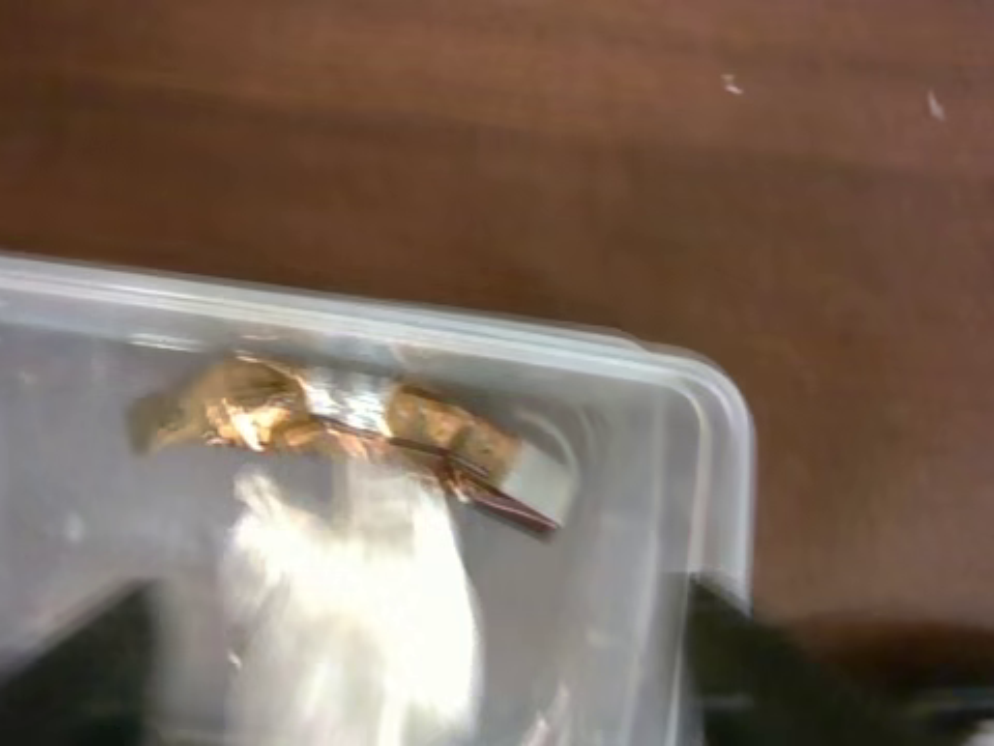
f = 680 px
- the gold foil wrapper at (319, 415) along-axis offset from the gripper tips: 141 mm.
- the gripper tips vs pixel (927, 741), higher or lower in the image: Higher.
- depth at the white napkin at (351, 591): 265 mm.
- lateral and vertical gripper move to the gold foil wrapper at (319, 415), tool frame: Left by 37 mm, then down by 48 mm.
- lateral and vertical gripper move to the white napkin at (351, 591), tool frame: Left by 28 mm, then down by 121 mm.
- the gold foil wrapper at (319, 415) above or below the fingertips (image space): Above.
